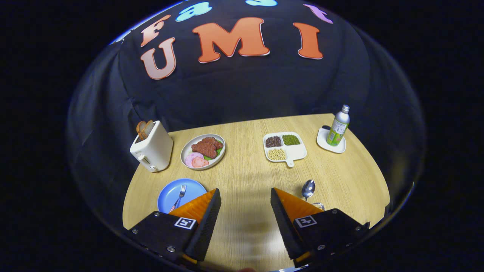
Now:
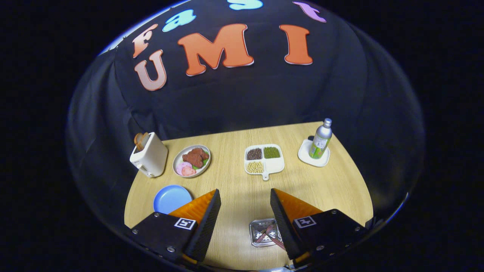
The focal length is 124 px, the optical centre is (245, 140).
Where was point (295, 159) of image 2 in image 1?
[314, 147]
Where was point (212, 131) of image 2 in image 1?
[221, 122]
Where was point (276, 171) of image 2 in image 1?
[299, 158]
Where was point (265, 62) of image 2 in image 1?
[279, 55]
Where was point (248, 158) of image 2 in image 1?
[267, 145]
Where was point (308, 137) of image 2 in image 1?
[323, 126]
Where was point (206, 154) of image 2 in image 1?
[219, 143]
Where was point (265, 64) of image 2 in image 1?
[279, 56]
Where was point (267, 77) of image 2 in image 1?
[282, 68]
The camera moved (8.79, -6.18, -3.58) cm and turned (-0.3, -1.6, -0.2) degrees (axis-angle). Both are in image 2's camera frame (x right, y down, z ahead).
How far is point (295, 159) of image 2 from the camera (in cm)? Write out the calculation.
Match in image 1: (314, 147)
Lens distortion: too large to triangulate
Estimated depth ≈ 47.3 cm
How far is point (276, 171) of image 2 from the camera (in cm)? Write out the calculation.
Match in image 1: (299, 158)
Lens distortion: too large to triangulate
Estimated depth ≈ 43.6 cm
